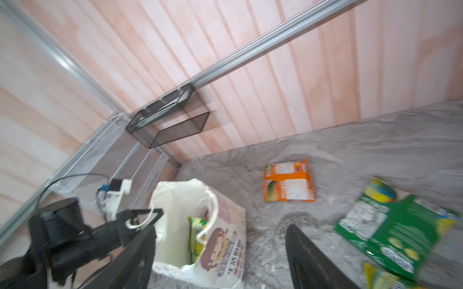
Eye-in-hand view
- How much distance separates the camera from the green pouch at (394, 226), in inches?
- roughly 13.3 in
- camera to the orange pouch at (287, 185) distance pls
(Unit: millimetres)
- roughly 523 mm
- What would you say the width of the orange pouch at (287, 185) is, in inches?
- roughly 6.1 in
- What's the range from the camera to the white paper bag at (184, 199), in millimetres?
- roughly 468 mm
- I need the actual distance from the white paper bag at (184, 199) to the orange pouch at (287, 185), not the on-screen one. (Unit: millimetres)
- roughly 326 mm
